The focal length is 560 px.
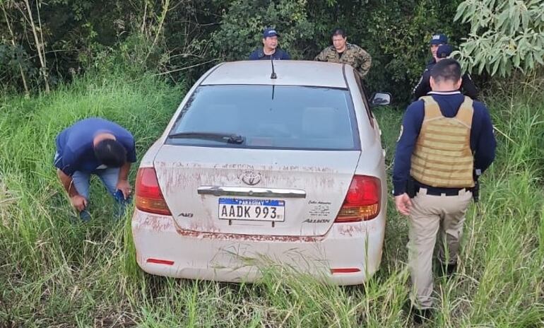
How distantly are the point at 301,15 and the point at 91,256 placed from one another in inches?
217

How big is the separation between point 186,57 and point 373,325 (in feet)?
23.1

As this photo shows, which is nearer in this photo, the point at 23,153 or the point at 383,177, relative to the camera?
the point at 383,177

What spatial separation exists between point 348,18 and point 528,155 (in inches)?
176

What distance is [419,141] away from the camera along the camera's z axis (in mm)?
3154

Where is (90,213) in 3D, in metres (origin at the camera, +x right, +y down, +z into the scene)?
(-1.38, 0.37, 4.25)

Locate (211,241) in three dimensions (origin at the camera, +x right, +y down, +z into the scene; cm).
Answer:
(-33, 42, 303)

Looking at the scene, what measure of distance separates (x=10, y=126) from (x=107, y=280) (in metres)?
2.93

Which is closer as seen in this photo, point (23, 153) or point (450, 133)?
point (450, 133)

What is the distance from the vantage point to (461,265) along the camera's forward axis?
347 cm

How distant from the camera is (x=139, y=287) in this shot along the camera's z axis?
11.3ft

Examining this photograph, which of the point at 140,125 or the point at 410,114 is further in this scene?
the point at 140,125

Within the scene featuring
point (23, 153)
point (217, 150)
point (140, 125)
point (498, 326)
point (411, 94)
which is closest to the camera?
point (498, 326)

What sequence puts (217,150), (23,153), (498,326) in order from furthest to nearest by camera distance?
(23,153) > (217,150) > (498,326)

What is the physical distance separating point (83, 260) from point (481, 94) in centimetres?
585

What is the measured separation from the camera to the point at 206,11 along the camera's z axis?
928cm

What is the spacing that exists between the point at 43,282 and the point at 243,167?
153cm

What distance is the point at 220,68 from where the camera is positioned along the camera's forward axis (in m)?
4.44

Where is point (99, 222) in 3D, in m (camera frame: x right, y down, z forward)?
(-1.27, 0.43, 4.12)

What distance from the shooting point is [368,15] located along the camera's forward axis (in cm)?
880

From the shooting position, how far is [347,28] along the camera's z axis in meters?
8.98

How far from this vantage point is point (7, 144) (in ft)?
16.5

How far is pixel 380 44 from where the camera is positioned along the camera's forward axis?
28.8 feet
